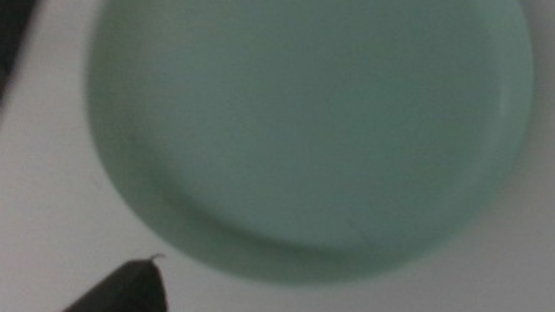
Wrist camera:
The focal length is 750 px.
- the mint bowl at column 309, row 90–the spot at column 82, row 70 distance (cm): 10.1
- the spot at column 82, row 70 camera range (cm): 34.5
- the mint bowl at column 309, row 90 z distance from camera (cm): 33.0
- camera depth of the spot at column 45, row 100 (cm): 34.5
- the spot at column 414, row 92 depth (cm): 32.5
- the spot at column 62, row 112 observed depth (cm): 34.3
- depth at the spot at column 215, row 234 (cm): 31.9
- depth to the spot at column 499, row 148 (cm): 31.7
